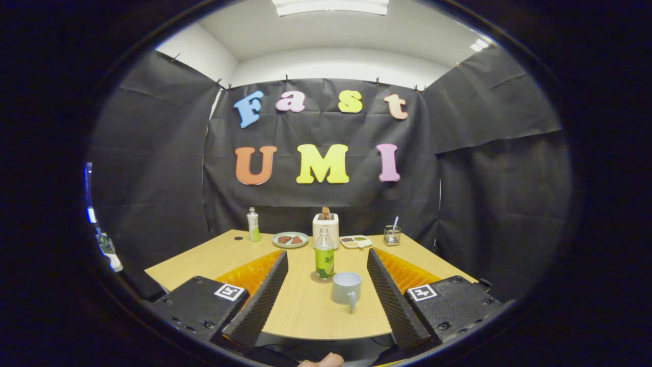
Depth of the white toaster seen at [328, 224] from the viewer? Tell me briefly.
28.3 inches.

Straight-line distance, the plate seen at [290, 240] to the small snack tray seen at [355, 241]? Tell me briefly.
Around 13.5 inches.

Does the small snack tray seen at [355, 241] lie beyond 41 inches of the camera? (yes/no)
No.

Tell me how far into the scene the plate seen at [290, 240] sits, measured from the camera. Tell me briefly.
Approximately 32.2 inches.

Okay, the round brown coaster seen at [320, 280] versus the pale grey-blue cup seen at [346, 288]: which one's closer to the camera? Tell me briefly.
Going with the pale grey-blue cup.

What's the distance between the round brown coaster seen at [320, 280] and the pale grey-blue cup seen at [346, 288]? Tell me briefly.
About 5.8 inches apart.

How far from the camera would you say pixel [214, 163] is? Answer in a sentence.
The camera is 37.4 inches from pixel [214, 163].

